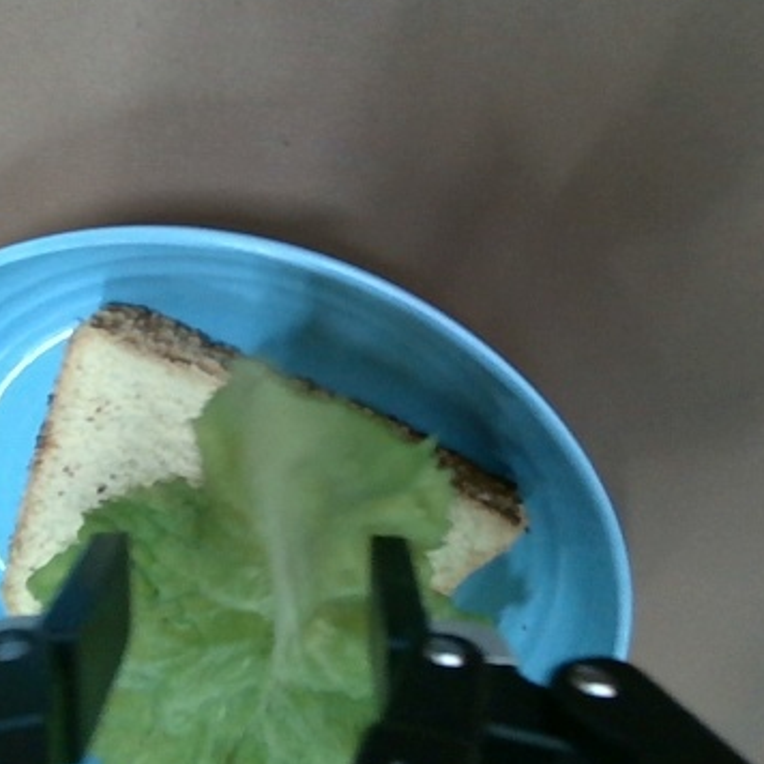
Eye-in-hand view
gripper line-up move for the lettuce (centimeters; count right and up as positive): (-0.3, -3.0)
fingertips to the lettuce along approach axis (centimeters): 1.0
